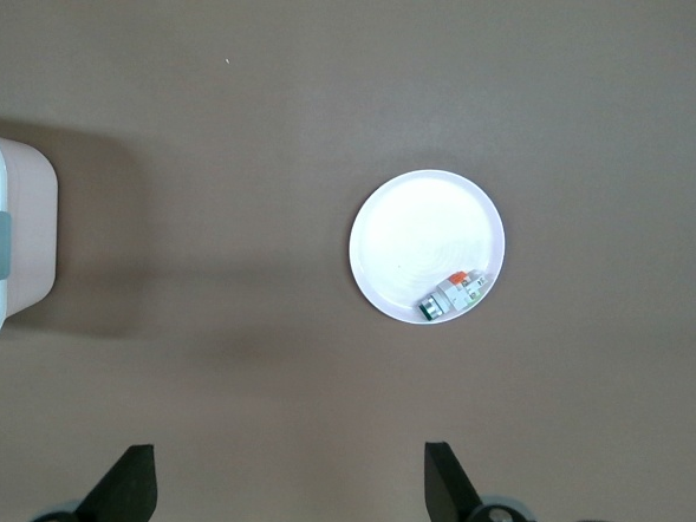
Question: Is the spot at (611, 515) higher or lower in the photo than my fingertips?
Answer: lower

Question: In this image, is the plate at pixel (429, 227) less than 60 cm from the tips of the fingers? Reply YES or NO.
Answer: YES

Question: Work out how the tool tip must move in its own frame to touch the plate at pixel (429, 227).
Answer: right by 14.8 cm; up by 8.4 cm; forward by 40.8 cm

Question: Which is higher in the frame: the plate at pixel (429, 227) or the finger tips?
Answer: the plate at pixel (429, 227)

